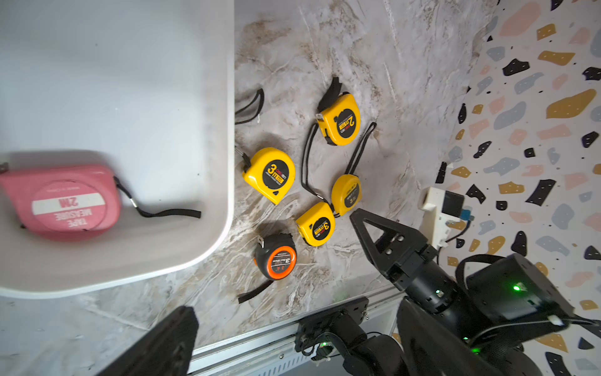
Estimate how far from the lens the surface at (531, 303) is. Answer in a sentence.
The surface at (531, 303) is at a depth of 0.198 m.
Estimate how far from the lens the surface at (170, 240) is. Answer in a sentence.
The surface at (170, 240) is at a depth of 0.212 m.
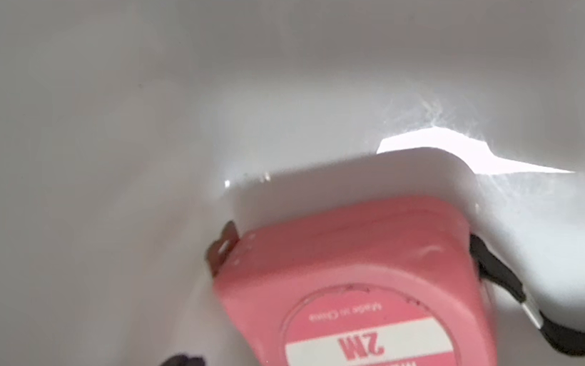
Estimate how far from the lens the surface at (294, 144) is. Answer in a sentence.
The surface at (294, 144) is at a depth of 0.121 m.
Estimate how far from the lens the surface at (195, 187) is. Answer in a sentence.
The surface at (195, 187) is at a depth of 0.133 m.
